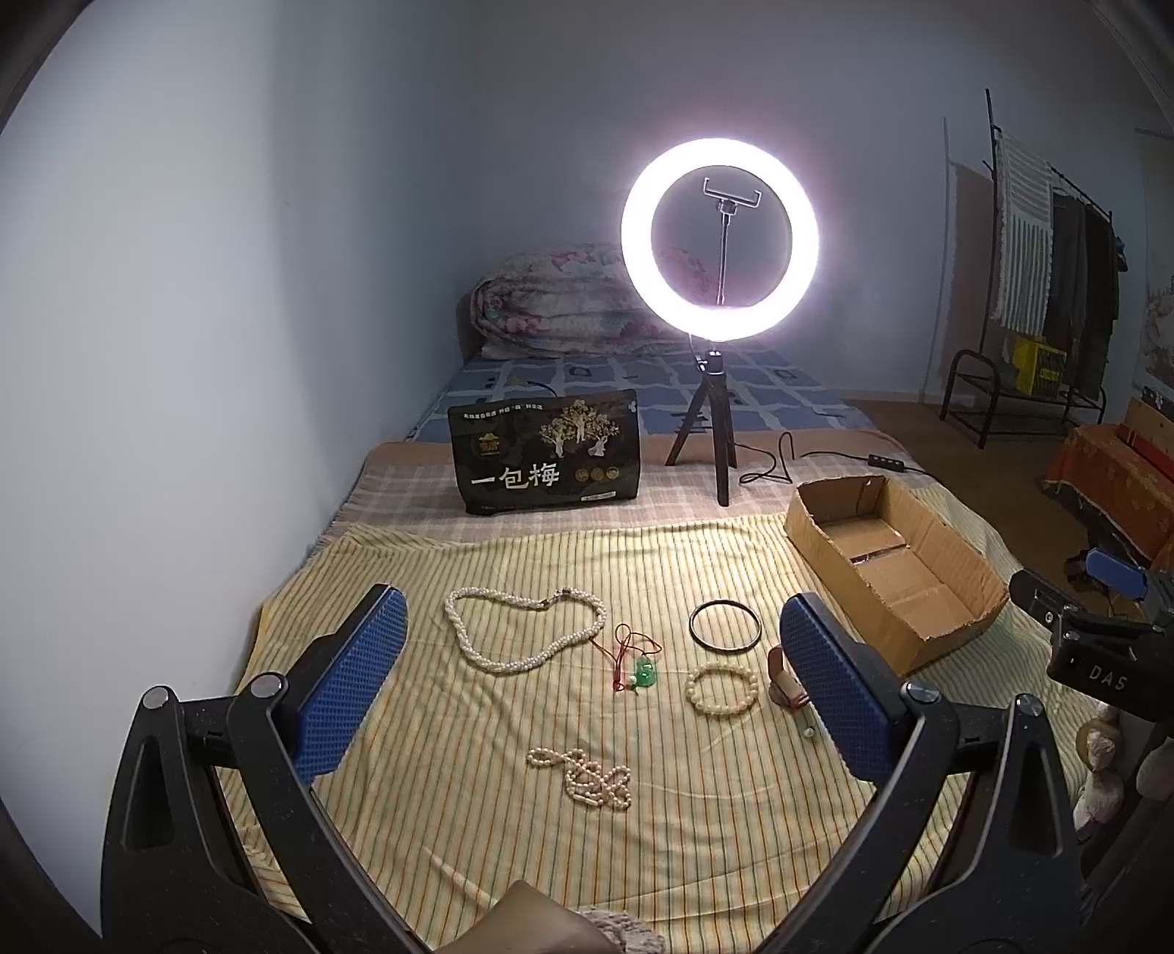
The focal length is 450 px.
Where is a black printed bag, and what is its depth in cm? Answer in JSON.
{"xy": [547, 452], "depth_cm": 56.9}
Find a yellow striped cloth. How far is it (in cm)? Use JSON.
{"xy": [456, 821], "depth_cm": 23.5}
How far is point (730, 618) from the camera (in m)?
0.41
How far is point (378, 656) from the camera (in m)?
0.09
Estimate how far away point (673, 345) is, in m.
1.34
